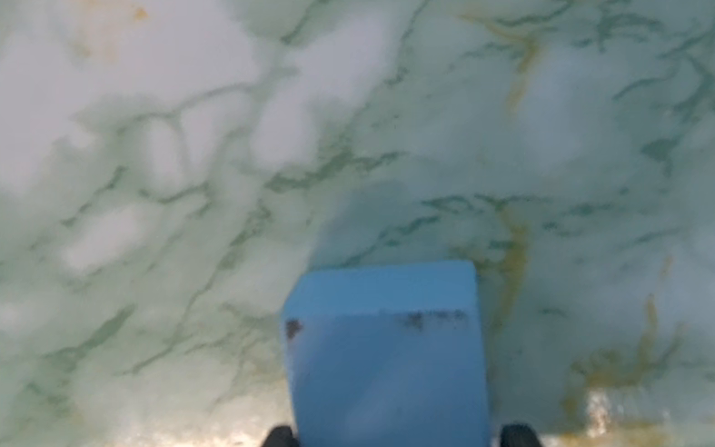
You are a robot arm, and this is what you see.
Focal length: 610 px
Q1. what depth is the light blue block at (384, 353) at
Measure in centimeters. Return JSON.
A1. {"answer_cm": 8.5}

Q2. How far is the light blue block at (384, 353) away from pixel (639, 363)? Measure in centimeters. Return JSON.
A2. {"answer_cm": 4.5}

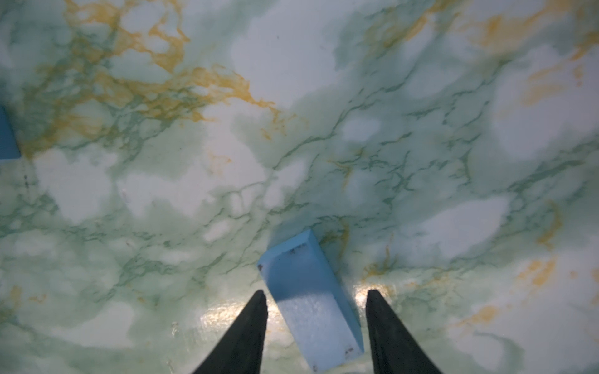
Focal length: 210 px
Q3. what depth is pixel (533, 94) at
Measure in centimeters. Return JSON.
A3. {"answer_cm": 9.2}

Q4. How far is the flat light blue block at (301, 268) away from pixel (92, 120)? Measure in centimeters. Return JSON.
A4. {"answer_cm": 13.4}

